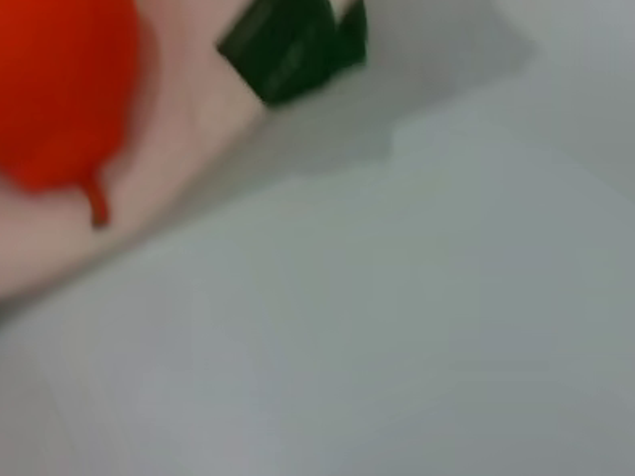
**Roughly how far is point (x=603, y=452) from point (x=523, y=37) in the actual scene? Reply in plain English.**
Taking depth into account, point (x=603, y=452) and point (x=523, y=37) are 15.4 centimetres apart.

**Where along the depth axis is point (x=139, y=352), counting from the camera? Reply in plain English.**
The distance from the camera to point (x=139, y=352) is 30.5 centimetres.

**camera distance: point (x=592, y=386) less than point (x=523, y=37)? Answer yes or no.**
Yes.

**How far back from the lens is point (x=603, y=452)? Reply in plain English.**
In this image, the depth of point (x=603, y=452) is roughly 28.9 centimetres.

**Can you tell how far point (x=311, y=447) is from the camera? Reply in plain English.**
Point (x=311, y=447) appears at a camera distance of 29.0 centimetres.

